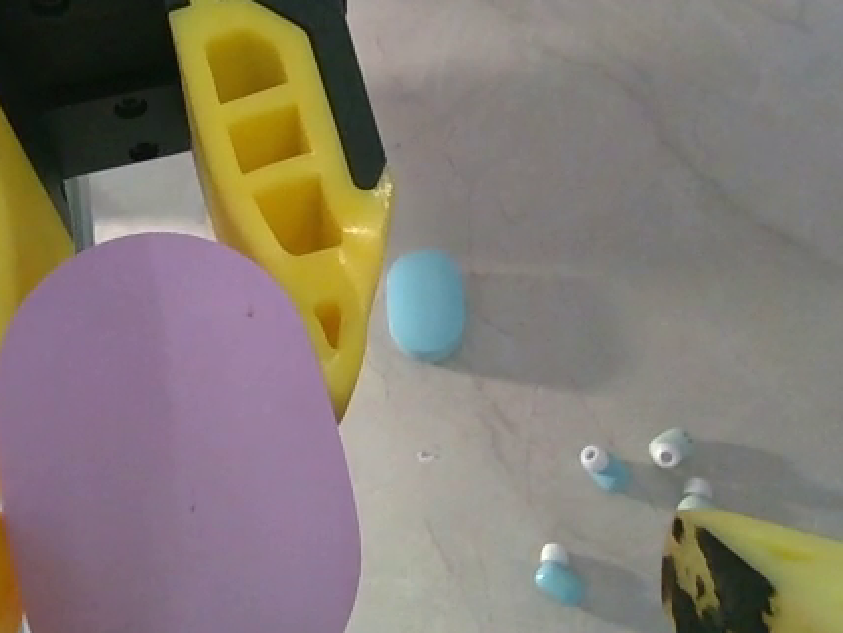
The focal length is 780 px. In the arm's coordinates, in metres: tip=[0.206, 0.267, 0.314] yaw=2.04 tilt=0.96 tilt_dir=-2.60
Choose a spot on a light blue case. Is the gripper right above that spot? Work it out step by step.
Light blue case: at (427, 304)
Where the gripper would land: (342, 554)
Gap right in the picture ≈ 0.017 m
Gap up in the picture ≈ 0.163 m
Picture right, in the arm's axes = (cos(yaw), sin(yaw)) = (cos(2.04), sin(2.04)) = (-0.452, 0.892)
Picture up, in the arm's axes = (-sin(yaw), cos(yaw)) = (-0.892, -0.452)
Move = gap right × picture right + gap up × picture up = 0.017 × (-0.452, 0.892) + 0.163 × (-0.892, -0.452) = (-0.153, -0.059) m
New position = tip + move = (0.206, 0.267) + (-0.153, -0.059) = (0.053, 0.208) m
Distance to move = √((-0.153)² + (-0.059)²) = 0.164 m
Lined up (within 0.02 m)? 0.164 ≥ 0.02, so no
